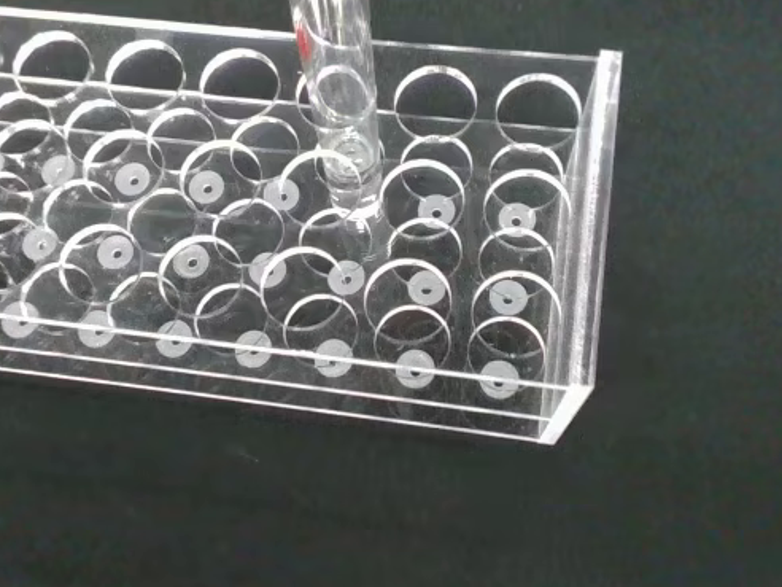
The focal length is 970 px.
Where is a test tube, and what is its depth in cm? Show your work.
Pixel: (329, 69)
Opposite edges: (303, 73), (374, 65)
Size in the image = √((374 − 303)² + (73 − 65)²) = 71 px
Physical size ≈ 1.7 cm
Distance = focal length × physical size ÷ size in the image = 970 × 1.7 ÷ 71 = 23.2 cm
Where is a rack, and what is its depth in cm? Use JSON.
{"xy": [210, 245], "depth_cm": 29.7}
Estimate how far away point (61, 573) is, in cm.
27.7
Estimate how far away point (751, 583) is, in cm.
26.1
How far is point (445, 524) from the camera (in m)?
0.272
